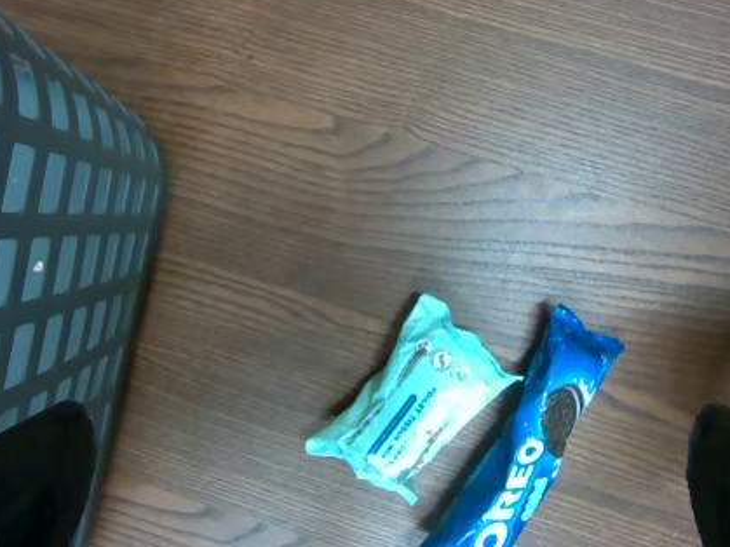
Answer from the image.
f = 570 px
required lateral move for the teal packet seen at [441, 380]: right
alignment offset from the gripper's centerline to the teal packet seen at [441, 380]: 3.6 cm to the right, 16.7 cm down
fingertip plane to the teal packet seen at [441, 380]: 20.9 cm
